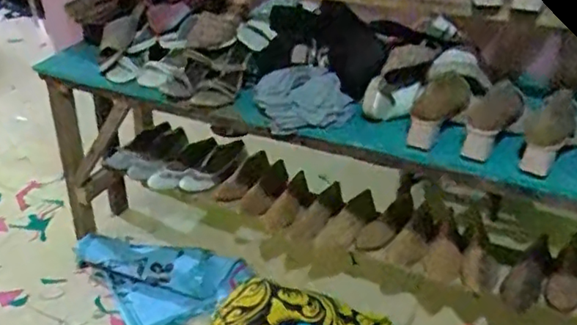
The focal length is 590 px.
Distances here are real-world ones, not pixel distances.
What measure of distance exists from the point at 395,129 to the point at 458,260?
15.11 inches

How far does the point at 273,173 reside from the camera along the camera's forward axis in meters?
1.593

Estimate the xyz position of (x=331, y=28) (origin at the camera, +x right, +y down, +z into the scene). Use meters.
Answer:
(0.087, -0.279, 1.276)

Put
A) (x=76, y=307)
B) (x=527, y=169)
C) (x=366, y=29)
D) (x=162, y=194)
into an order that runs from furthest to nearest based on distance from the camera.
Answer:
(x=162, y=194)
(x=76, y=307)
(x=366, y=29)
(x=527, y=169)

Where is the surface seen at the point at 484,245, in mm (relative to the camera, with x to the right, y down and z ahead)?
(442, 190, 1387)

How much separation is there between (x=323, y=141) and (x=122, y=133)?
2.248 feet

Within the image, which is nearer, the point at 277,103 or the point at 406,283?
the point at 277,103

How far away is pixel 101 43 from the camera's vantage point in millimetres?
1362

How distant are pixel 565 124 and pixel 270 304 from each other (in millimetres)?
588

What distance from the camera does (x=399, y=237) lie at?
1.416m

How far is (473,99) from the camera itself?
110.9 cm

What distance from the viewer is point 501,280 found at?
1338 millimetres

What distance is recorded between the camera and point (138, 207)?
5.827 feet

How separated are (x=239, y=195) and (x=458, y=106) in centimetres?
68.0

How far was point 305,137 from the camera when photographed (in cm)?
118.4

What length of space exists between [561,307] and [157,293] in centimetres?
97.1

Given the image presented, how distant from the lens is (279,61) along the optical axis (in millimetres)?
1296

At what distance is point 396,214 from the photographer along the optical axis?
1.499 m

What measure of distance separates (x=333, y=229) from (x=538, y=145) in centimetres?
55.9

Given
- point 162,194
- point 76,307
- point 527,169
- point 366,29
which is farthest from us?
point 162,194

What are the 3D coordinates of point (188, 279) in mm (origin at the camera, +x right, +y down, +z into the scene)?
(-277, 326, 1603)

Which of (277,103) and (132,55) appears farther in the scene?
(132,55)
